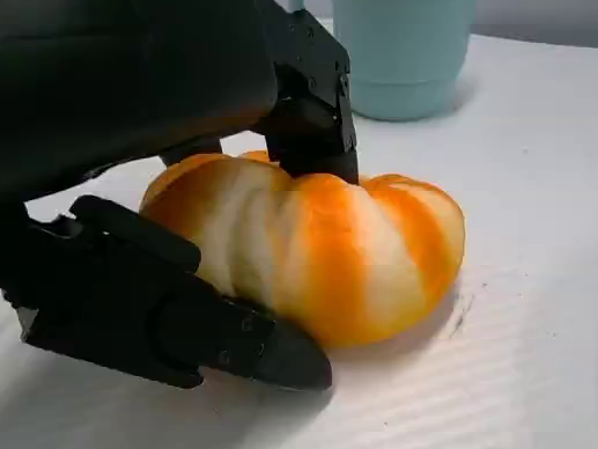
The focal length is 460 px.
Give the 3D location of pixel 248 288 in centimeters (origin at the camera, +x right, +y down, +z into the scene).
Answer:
(-1.3, 1.7, 11.7)

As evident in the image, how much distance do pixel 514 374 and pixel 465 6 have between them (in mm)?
163

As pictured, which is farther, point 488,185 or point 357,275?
point 488,185

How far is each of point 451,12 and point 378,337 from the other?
15.7 cm

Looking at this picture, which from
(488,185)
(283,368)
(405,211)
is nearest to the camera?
(283,368)

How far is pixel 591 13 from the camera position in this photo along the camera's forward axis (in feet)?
1.09

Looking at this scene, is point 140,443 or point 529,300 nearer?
point 140,443

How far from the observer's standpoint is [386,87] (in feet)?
0.76

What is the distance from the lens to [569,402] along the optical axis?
11.7 cm

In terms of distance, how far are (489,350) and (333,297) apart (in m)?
0.05

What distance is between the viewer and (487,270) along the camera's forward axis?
155mm

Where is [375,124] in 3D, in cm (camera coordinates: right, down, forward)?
(4.0, -5.3, 24.4)

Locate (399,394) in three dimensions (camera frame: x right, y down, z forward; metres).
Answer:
(0.027, 0.046, 0.123)

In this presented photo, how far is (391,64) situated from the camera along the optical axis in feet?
0.73

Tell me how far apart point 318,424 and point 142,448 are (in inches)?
1.83

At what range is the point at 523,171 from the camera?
198mm

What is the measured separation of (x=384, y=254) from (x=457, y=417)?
0.149ft

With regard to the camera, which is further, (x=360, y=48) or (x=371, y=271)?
(x=360, y=48)

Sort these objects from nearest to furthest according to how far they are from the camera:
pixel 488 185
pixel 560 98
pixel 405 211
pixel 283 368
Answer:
pixel 283 368
pixel 405 211
pixel 488 185
pixel 560 98

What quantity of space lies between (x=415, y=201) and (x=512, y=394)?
0.06 meters

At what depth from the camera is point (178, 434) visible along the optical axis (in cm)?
11.9

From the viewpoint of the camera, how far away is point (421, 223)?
12.9 cm

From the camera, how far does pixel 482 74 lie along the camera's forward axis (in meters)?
0.28
